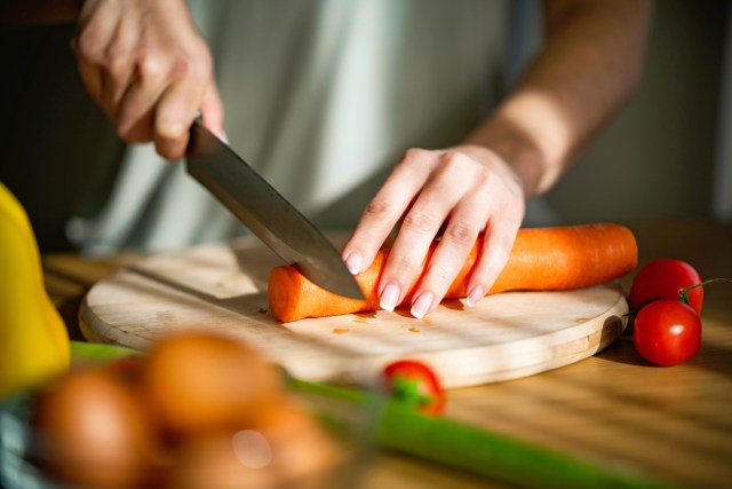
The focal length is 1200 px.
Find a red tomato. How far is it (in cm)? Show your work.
Pixel: (665, 283)
Edges: (630, 286), (700, 281)
Size in pixels = √((700 - 630)² + (286 - 281)²) = 70 px
Real size ≈ 3.9 cm
Distance from the camera = focal length · real size / size in pixels = 1200 · 3.9 / 70 = 66.9 cm
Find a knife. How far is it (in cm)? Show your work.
Pixel: (268, 213)
Edges: (190, 140), (361, 298)
Size in pixels = √((361 - 190)² + (298 - 140)²) = 233 px
Real size ≈ 12.6 cm
Distance from the camera = focal length · real size / size in pixels = 1200 · 12.6 / 233 = 64.9 cm
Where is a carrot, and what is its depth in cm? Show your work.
Pixel: (519, 271)
Edges: (272, 302), (636, 247)
Size in pixels = √((636 - 272)² + (302 - 247)²) = 368 px
Real size ≈ 21.1 cm
Distance from the camera = focal length · real size / size in pixels = 1200 · 21.1 / 368 = 68.8 cm
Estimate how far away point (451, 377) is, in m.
0.575
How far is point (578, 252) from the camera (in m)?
0.692
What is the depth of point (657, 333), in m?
0.595
